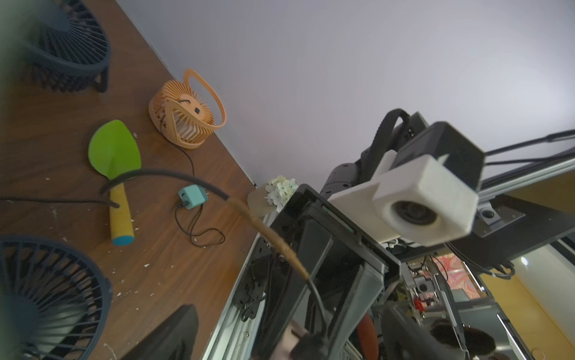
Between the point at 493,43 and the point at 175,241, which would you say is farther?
the point at 493,43

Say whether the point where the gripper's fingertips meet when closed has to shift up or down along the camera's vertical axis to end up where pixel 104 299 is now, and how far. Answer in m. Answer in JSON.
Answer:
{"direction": "down", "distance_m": 0.045}

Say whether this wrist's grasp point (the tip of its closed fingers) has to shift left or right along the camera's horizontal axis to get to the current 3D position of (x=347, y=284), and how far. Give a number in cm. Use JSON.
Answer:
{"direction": "right", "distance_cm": 4.2}

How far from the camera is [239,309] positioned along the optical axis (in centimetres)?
42.8

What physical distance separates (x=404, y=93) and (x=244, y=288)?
1.967 ft

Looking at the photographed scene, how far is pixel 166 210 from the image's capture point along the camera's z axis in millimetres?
384

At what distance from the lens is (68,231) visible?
26.4 centimetres

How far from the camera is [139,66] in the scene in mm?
481

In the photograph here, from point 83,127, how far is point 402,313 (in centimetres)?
47.0

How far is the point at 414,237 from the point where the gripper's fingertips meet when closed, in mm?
72

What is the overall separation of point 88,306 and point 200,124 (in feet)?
1.096

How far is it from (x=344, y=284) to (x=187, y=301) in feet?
1.032

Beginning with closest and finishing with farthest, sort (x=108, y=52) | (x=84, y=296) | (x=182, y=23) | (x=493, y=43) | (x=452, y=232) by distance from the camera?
1. (x=452, y=232)
2. (x=84, y=296)
3. (x=108, y=52)
4. (x=493, y=43)
5. (x=182, y=23)

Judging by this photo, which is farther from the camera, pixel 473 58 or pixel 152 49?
pixel 152 49

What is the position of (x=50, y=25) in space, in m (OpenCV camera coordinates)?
(-0.289, -0.193, 0.247)

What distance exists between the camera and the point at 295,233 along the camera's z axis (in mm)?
156

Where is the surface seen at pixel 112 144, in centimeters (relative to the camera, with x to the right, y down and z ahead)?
(-29.5, -7.7, 33.9)

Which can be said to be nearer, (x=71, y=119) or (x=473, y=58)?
(x=71, y=119)

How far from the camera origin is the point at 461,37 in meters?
0.447

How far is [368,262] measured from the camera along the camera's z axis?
0.146m

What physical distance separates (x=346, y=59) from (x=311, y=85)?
0.101 meters

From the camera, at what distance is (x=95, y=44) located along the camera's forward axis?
28.5cm

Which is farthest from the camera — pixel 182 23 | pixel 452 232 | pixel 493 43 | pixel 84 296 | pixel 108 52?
pixel 182 23

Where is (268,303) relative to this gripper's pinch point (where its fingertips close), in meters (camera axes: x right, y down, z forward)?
(-0.012, 0.017, 0.037)

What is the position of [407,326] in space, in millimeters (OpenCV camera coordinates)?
(45, 46, 75)

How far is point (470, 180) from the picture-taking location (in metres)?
0.094

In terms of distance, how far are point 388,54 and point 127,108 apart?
1.937 ft
